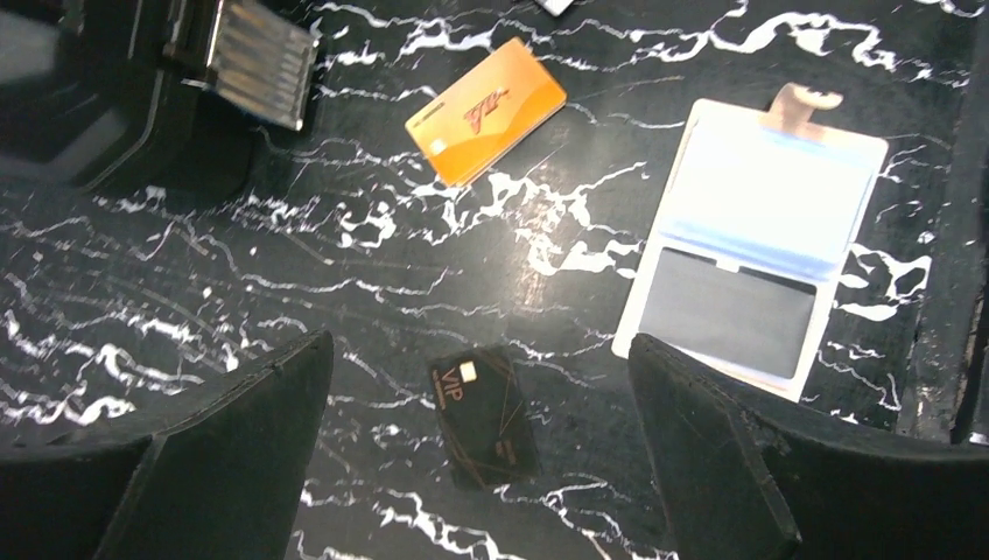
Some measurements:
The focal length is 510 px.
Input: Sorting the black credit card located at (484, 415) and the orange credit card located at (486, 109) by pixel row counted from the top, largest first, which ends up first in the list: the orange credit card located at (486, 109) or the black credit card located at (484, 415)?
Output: the black credit card
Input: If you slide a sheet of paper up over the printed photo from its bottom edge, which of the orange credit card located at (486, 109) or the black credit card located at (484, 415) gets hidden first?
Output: the black credit card
